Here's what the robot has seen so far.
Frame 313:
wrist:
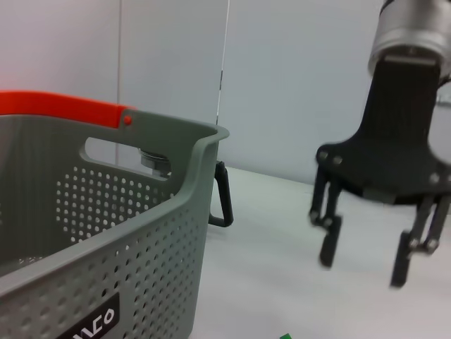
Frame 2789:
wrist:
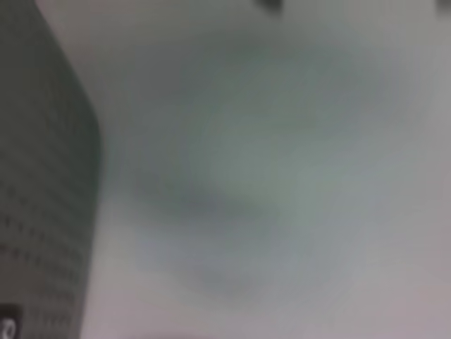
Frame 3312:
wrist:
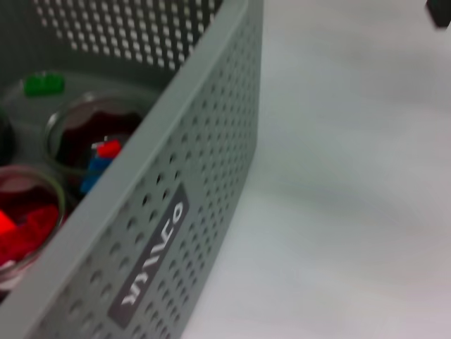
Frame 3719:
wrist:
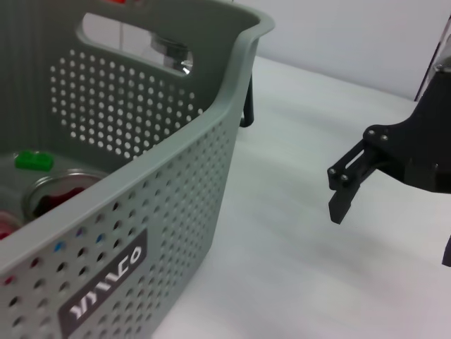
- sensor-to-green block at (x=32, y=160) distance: 16 inches
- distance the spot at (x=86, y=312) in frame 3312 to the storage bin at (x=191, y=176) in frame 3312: 3 inches
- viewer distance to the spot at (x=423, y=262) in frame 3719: 16 inches
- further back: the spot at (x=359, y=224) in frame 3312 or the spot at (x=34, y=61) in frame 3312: the spot at (x=34, y=61) in frame 3312
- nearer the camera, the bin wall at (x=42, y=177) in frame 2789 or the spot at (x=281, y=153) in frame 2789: the bin wall at (x=42, y=177) in frame 2789
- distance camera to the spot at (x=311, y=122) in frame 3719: 24 inches
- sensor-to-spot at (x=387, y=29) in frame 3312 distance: 16 inches
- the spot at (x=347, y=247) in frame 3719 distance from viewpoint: 16 inches
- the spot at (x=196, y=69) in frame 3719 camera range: 13 inches
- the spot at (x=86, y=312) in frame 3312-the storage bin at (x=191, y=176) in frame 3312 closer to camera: the spot at (x=86, y=312) in frame 3312
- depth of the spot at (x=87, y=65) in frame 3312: 14 inches
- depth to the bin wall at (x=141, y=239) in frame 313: 11 inches
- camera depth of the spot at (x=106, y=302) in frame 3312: 6 inches
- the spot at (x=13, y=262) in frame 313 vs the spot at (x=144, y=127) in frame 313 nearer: the spot at (x=144, y=127) in frame 313
